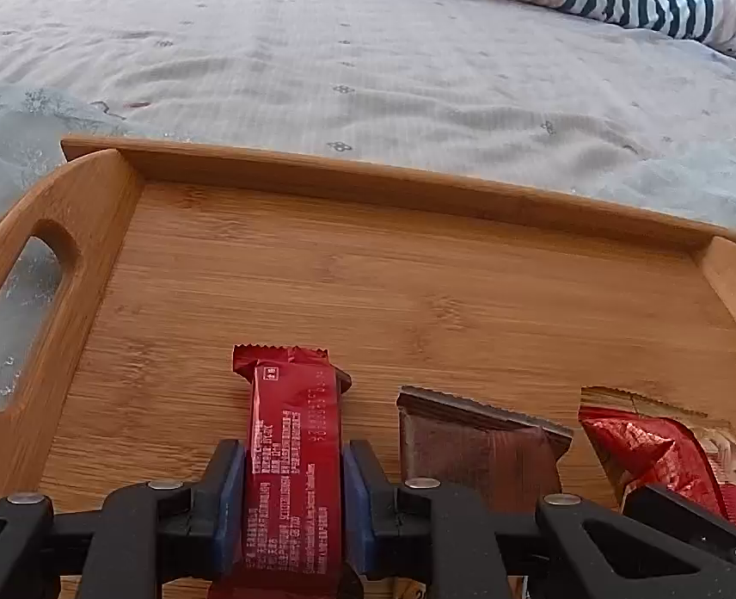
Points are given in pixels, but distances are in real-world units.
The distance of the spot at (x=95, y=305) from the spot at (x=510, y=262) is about 17.9 cm.
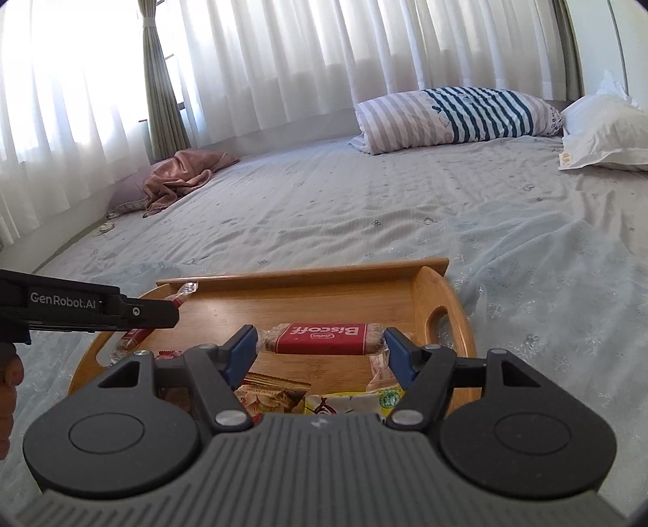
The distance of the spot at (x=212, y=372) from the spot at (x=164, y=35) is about 200.2 cm.
